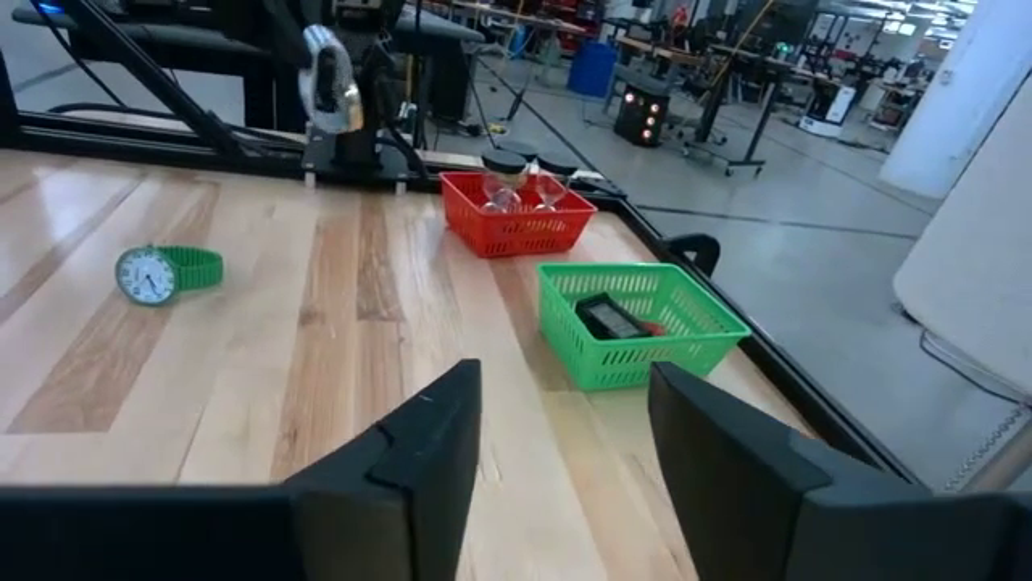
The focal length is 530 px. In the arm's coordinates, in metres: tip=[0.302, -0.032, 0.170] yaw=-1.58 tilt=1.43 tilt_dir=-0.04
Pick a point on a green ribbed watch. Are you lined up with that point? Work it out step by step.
Green ribbed watch: at (158, 271)
Spot straight below the gripper: below the image
Error right in the image ≈ -0.246 m
Error up in the image ≈ 0.254 m
Image right, in the arm's axes = (cos(yaw), sin(yaw)) = (cos(-1.58), sin(-1.58)) = (-0.009, -1.000)
Image up, in the arm's axes = (-sin(yaw), cos(yaw)) = (1.000, -0.009)
Move = error right * image right + error up * image up = -0.246 * (-0.009, -1.000) + 0.254 * (1.000, -0.009) = (0.256, 0.244) m
Target = tip + move = (0.302, -0.032) + (0.256, 0.244) = (0.558, 0.212) m
Distance to move = sqrt(0.256^2 + 0.244^2) = 0.354 m
Lined up (within 0.02 m)? 0.354 >= 0.02, so no
